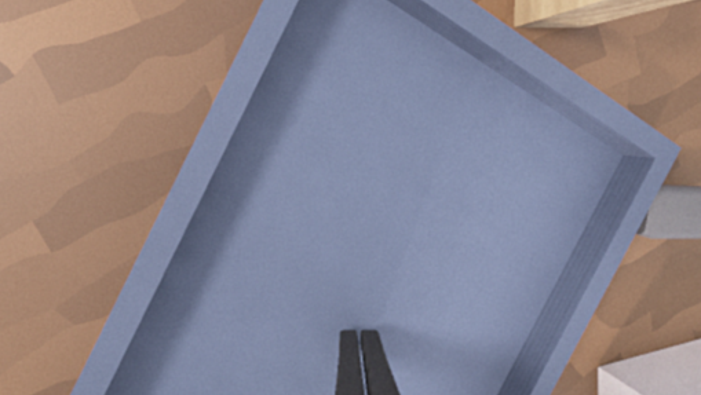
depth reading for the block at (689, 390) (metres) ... 0.170
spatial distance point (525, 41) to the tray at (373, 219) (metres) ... 0.070
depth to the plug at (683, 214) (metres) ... 0.173
